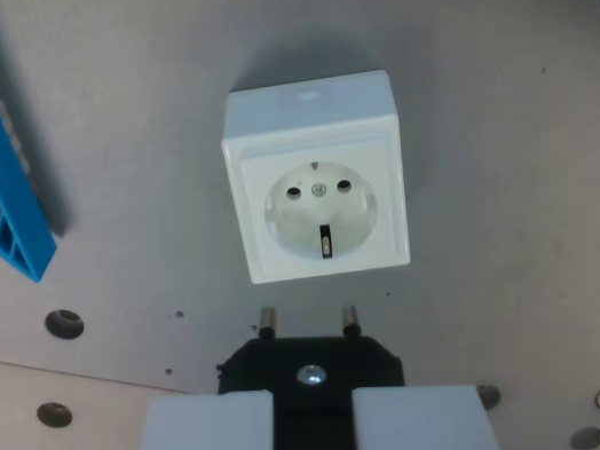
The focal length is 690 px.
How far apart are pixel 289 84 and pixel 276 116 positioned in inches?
1.19

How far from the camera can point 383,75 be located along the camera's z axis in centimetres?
26.5

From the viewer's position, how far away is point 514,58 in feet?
0.883

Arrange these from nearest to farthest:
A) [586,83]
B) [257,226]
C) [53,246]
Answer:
[257,226] < [586,83] < [53,246]

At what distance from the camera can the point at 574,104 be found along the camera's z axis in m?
0.278

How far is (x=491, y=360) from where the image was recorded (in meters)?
0.344

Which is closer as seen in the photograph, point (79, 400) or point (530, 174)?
point (530, 174)

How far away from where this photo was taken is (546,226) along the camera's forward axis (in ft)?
1.004

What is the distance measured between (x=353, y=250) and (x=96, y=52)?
4.88 inches

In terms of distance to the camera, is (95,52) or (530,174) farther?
(530,174)

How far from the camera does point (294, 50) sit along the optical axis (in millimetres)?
266

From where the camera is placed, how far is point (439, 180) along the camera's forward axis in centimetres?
29.5

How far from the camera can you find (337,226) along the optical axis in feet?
0.862

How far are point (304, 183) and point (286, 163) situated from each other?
2.4 centimetres

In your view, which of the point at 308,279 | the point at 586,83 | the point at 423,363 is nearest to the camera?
the point at 586,83

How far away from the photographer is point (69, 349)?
0.339m

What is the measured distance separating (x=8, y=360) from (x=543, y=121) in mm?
271

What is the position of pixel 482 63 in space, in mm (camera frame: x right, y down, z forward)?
(71, -63, 270)

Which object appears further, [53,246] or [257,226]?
[53,246]

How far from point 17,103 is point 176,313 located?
0.117 m

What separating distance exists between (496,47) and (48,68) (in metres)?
0.173

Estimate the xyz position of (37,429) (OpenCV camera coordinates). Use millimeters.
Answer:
(-138, 108, 367)

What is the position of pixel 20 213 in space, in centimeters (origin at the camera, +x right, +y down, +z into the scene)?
(-11.0, -0.5, 27.3)
